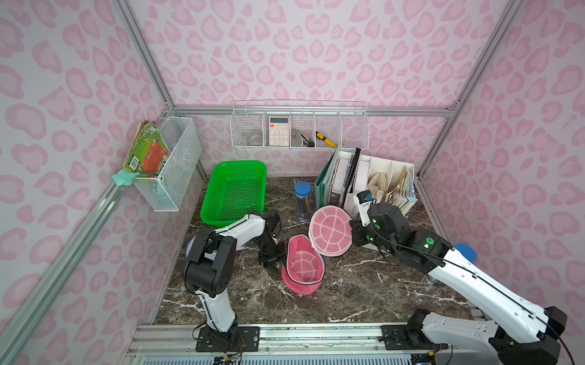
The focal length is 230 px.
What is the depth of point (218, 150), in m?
1.147
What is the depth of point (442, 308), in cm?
80.8
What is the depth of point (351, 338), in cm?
75.9
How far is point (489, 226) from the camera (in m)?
0.847
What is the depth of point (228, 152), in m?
1.162
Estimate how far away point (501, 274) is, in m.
0.790
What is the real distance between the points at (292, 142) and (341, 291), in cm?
64.6
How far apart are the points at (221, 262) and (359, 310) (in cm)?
55.8
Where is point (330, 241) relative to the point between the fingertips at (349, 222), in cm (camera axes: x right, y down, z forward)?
-5.6, 6.8, 4.4
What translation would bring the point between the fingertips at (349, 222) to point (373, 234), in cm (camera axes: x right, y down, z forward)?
3.0, 1.2, -14.3
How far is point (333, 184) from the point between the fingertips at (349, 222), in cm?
18.3
